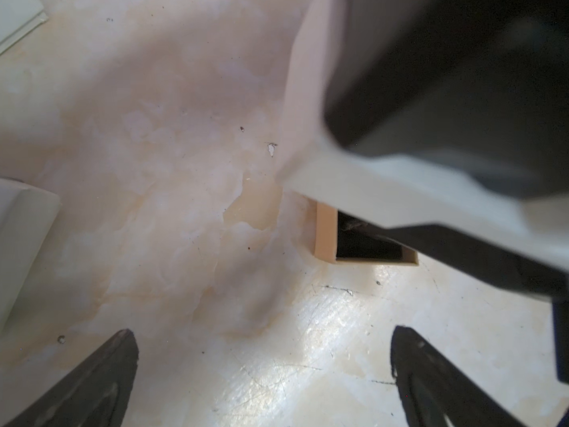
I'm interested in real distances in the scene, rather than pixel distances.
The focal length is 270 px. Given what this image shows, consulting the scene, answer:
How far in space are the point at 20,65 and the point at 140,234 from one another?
111 millimetres

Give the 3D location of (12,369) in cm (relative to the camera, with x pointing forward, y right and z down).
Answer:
(12.3, -13.1, 7.0)

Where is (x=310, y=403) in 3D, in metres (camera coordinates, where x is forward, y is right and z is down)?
(0.155, 0.013, 0.096)

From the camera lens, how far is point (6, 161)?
0.127 meters

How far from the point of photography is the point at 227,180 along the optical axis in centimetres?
15.4

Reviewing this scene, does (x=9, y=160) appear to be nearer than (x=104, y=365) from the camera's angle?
No

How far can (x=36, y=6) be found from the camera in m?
0.123

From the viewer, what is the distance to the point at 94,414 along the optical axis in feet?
0.259

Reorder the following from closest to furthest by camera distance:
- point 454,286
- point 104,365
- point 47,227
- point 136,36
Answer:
point 104,365 < point 47,227 < point 136,36 < point 454,286

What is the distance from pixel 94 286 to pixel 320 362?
0.128 metres

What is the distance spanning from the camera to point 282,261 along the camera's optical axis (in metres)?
0.158

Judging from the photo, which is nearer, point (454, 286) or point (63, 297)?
point (63, 297)

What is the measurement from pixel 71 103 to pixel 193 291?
0.390 feet

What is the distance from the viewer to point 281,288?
0.157 m

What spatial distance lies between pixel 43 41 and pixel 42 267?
0.386ft

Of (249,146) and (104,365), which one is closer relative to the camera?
(104,365)

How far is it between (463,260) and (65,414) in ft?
0.377

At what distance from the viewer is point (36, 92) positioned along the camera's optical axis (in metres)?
0.132

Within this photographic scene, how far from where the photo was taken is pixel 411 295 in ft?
0.575

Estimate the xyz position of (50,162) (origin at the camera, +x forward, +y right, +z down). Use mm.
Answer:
(132, -126, -25)

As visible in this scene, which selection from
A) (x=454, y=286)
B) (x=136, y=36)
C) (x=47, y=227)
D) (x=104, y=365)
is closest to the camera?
(x=104, y=365)

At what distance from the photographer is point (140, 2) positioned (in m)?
0.149

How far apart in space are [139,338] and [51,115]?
0.122 meters
